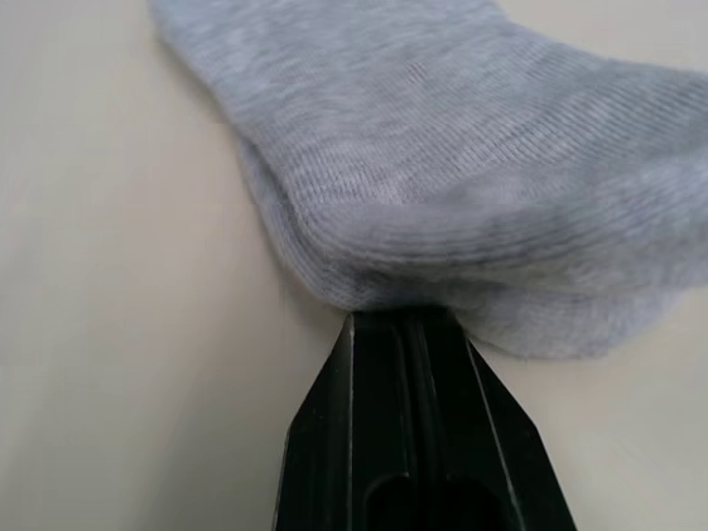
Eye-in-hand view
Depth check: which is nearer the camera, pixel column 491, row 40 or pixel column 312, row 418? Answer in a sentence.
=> Pixel column 312, row 418 is closer to the camera.
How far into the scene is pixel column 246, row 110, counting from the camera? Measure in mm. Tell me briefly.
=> Around 109 mm.
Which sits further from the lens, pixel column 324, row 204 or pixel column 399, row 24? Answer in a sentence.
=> My answer is pixel column 399, row 24.
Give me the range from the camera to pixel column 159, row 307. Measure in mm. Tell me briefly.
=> About 111 mm.
